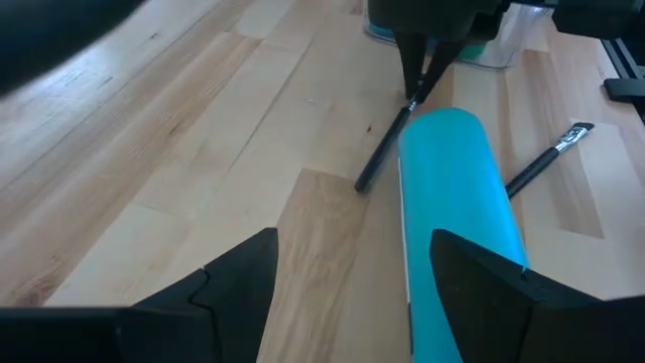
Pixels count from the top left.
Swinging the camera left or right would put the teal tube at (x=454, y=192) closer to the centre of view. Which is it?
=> right
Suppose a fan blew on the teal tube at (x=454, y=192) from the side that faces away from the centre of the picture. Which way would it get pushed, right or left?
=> left
